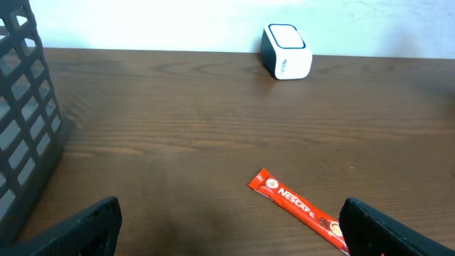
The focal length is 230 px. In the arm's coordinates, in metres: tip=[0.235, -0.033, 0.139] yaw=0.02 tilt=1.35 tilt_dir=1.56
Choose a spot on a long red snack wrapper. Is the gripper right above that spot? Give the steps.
Long red snack wrapper: pixel (266, 185)
Where the gripper would land: below the picture
Offset right in the picture ≈ 0.061 m
Offset up in the picture ≈ 0.123 m
Picture right, in the arm's axes = (cos(yaw), sin(yaw)) = (cos(0.02), sin(0.02)) = (1.000, 0.020)
Picture up, in the arm's axes = (-sin(yaw), cos(yaw)) = (-0.020, 1.000)
Move = offset right × picture right + offset up × picture up = 0.061 × (1.000, 0.020) + 0.123 × (-0.020, 1.000) = (0.059, 0.124) m
New position = tip + move = (0.235, -0.033) + (0.059, 0.124) = (0.294, 0.091) m
Distance to move = √(0.059² + 0.124²) = 0.137 m
Lined up (within 0.02 m)? 0.137 ≥ 0.02, so no
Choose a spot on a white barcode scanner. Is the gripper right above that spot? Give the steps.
White barcode scanner: pixel (286, 54)
Where the gripper would land: below the picture
Offset right in the picture ≈ 0.130 m
Offset up in the picture ≈ 0.419 m
Picture right, in the arm's axes = (cos(yaw), sin(yaw)) = (cos(0.02), sin(0.02)) = (1.000, 0.020)
Picture up, in the arm's axes = (-sin(yaw), cos(yaw)) = (-0.020, 1.000)
Move = offset right × picture right + offset up × picture up = 0.130 × (1.000, 0.020) + 0.419 × (-0.020, 1.000) = (0.122, 0.422) m
New position = tip + move = (0.235, -0.033) + (0.122, 0.422) = (0.357, 0.389) m
Distance to move = √(0.122² + 0.422²) = 0.439 m
Lined up (within 0.02 m)? 0.439 ≥ 0.02, so no
